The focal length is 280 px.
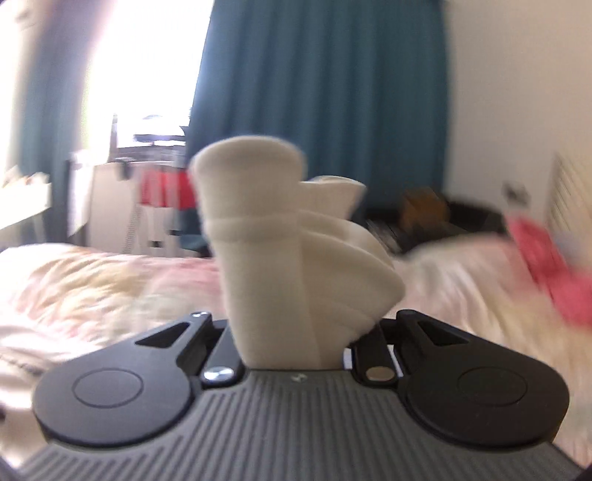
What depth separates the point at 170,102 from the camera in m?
1.507

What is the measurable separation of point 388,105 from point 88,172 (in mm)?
1764

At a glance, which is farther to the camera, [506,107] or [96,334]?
[506,107]

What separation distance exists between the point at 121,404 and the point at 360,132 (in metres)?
1.740

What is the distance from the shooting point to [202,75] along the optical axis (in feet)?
4.435

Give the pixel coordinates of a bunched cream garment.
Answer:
[281, 255]

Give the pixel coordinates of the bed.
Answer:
(444, 281)

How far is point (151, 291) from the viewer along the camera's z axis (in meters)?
0.459

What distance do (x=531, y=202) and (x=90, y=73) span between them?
2838 millimetres

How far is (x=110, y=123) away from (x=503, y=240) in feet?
7.213

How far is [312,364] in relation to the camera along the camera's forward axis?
0.063 m

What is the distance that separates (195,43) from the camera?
1.420 metres

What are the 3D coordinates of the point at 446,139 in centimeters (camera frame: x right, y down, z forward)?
(105.8, -67.3, 173.9)

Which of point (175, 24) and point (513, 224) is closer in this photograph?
point (513, 224)

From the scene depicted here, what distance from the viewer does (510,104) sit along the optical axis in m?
1.127

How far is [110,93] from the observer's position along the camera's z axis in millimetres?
1370

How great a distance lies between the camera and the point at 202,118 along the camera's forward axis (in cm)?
141.7

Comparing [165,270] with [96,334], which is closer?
[96,334]

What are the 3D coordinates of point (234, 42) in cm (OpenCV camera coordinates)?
(-40.2, -113.1, 133.5)
